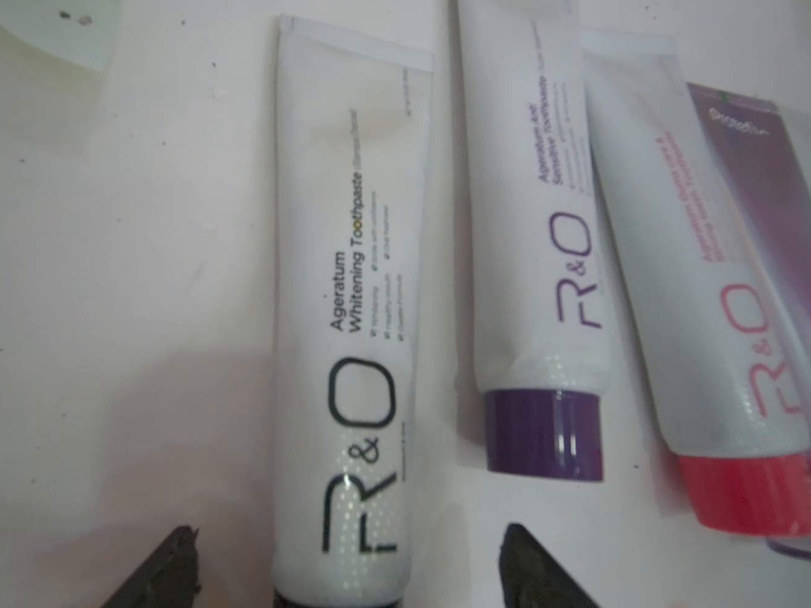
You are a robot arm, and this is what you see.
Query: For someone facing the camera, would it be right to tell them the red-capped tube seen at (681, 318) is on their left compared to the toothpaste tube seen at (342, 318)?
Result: Yes.
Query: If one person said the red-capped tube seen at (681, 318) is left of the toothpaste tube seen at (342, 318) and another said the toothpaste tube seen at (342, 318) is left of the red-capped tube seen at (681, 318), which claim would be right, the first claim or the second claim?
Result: The second claim.
